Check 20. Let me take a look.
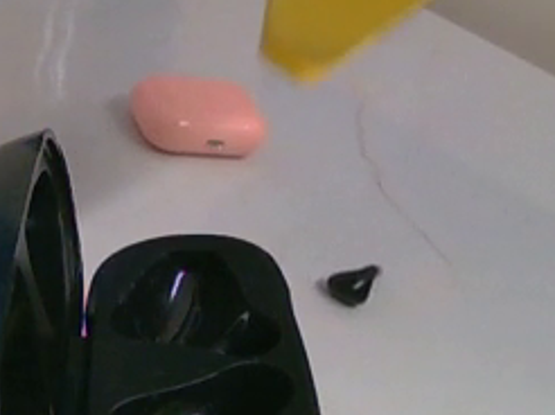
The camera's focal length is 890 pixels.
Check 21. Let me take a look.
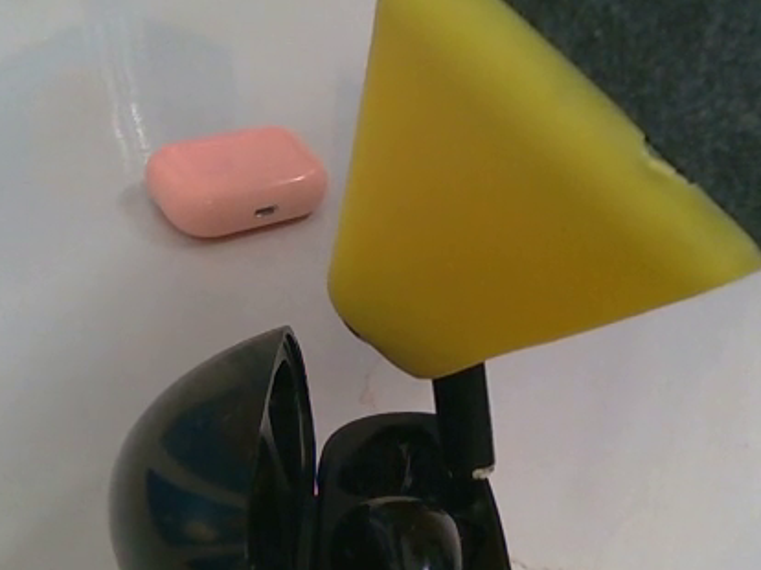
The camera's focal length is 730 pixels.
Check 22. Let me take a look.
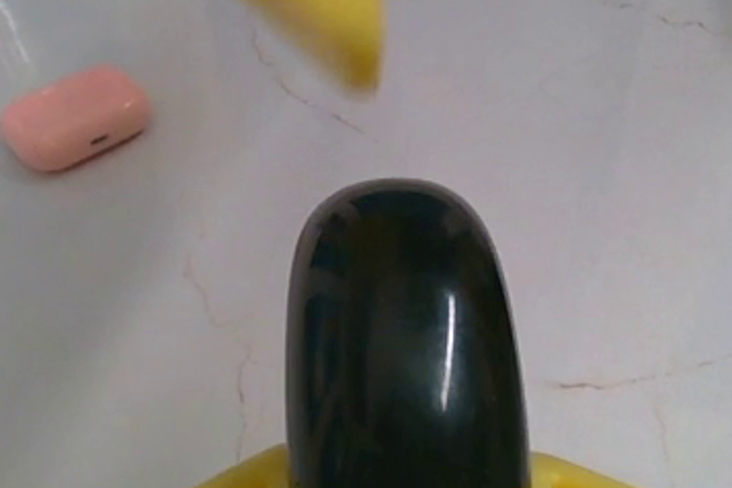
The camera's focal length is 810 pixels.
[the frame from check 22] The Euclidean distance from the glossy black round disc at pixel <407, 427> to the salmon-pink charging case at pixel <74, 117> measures 319 mm.
